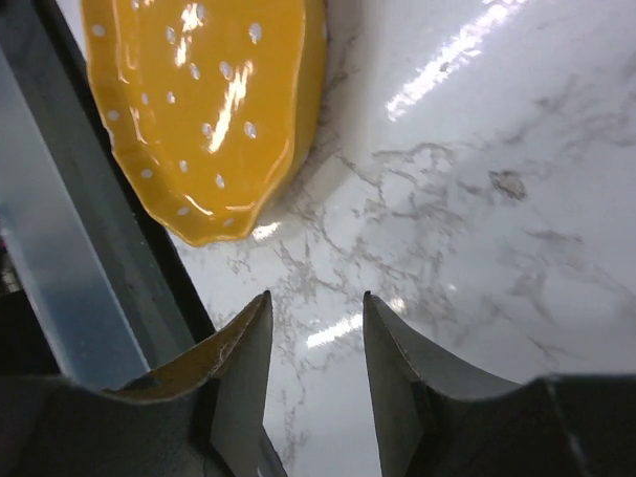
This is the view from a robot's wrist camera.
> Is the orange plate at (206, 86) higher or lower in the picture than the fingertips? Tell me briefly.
The orange plate at (206, 86) is higher in the picture.
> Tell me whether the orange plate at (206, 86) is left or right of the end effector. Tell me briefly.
left
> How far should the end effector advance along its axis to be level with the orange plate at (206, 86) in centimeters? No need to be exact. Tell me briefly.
11 cm along the approach axis.
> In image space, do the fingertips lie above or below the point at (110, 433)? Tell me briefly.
In the image, the fingertips are above the point at (110, 433).
